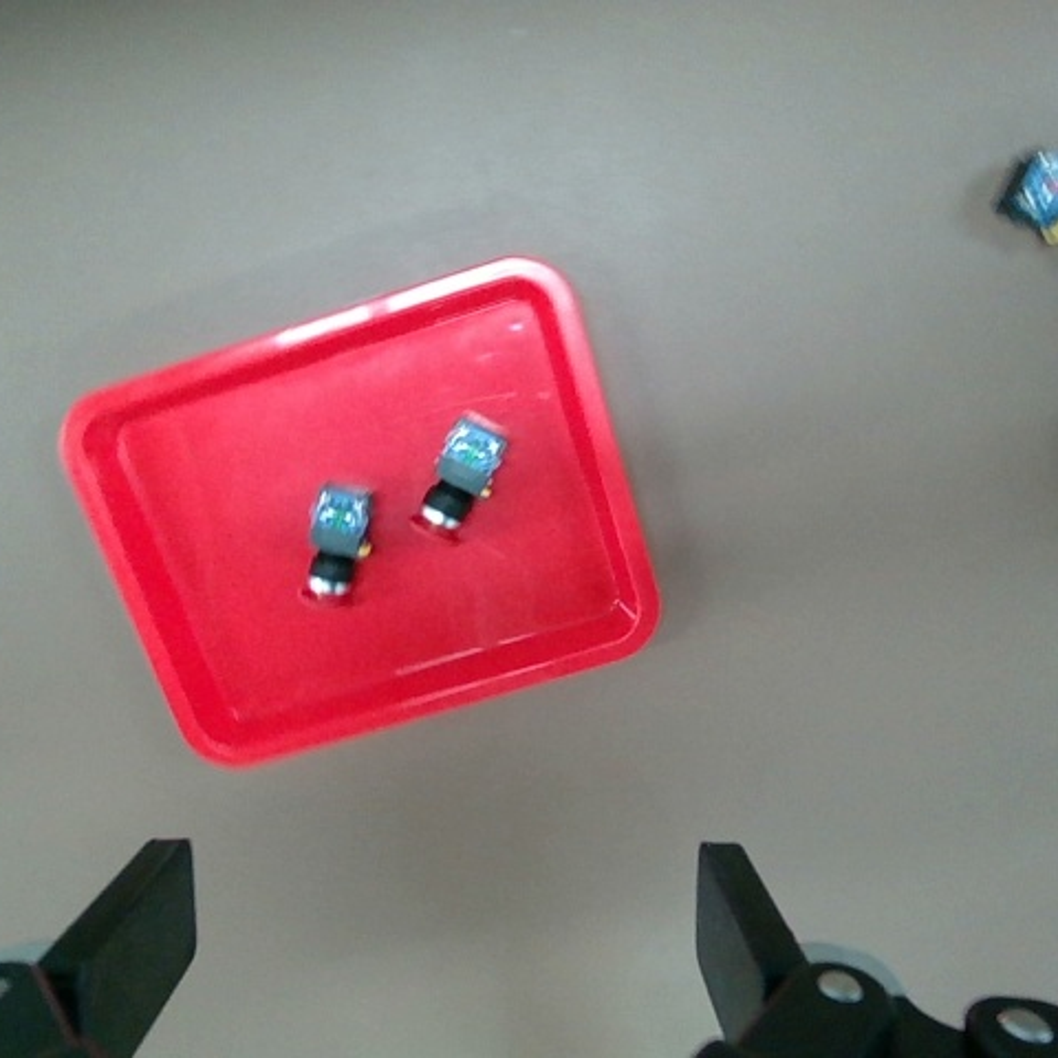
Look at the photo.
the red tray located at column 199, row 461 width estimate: 33.2 centimetres.
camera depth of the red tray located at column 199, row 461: 56.0 centimetres.
